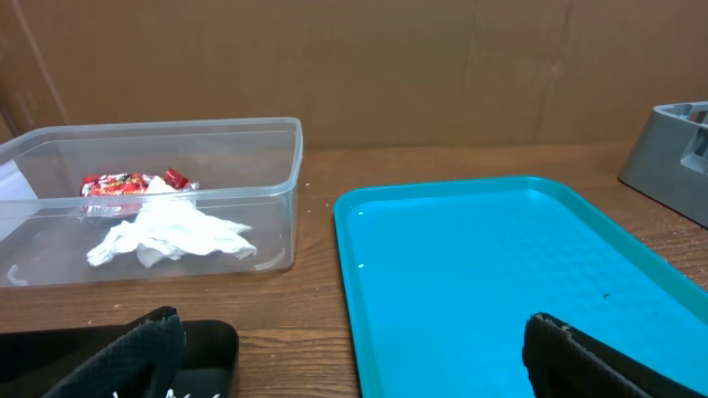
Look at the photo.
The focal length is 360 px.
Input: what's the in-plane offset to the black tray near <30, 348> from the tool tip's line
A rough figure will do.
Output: Left: 22 cm and down: 13 cm.
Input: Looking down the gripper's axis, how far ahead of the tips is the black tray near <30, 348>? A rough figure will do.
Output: 10 cm.
